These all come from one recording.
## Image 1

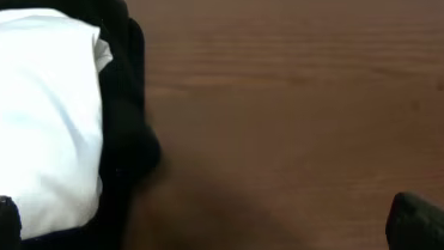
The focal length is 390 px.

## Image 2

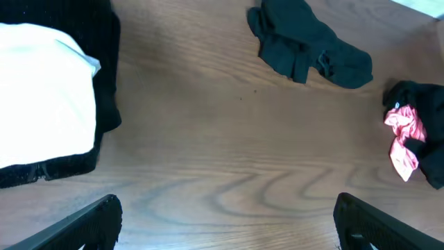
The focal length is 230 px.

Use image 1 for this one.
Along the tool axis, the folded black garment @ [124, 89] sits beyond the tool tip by 14.0 cm.
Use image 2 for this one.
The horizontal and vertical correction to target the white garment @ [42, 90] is 18.5 cm to the left and 0.4 cm up.
